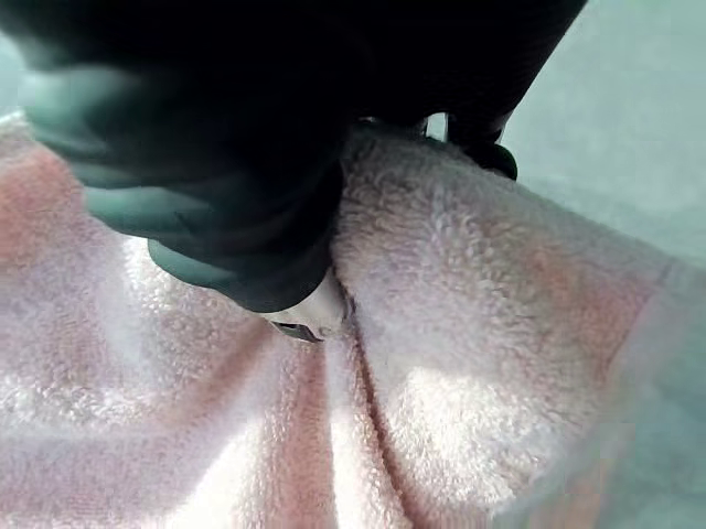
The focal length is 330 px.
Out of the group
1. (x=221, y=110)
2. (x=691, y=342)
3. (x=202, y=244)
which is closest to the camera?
(x=221, y=110)

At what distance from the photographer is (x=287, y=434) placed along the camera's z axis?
0.105 metres

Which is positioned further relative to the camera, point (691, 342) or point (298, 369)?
point (691, 342)

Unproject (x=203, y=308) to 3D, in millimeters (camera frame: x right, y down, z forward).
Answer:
(-41, 9, 98)

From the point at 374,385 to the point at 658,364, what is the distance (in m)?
0.144

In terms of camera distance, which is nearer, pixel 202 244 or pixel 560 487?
pixel 202 244

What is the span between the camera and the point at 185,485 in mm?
107

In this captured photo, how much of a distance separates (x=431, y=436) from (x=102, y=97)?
0.105 meters

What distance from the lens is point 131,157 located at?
0.155ft

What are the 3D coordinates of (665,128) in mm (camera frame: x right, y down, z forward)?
(139, -64, 141)

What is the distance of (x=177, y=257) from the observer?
0.234 ft

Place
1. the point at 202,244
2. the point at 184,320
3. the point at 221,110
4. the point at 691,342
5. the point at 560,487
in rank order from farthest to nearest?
1. the point at 691,342
2. the point at 560,487
3. the point at 184,320
4. the point at 202,244
5. the point at 221,110

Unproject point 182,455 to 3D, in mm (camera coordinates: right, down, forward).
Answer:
(-52, 58, 106)

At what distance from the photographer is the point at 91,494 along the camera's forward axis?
0.105 metres

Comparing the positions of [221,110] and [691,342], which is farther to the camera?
[691,342]

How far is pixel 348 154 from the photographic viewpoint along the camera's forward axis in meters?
0.078

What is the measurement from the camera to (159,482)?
0.107 m

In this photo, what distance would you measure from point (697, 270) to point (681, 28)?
0.109 metres

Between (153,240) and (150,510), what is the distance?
0.094 meters

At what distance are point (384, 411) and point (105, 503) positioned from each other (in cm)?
9.3

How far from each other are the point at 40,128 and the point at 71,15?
19mm

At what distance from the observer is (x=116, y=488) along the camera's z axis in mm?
105

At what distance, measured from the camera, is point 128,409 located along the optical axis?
10.1 cm
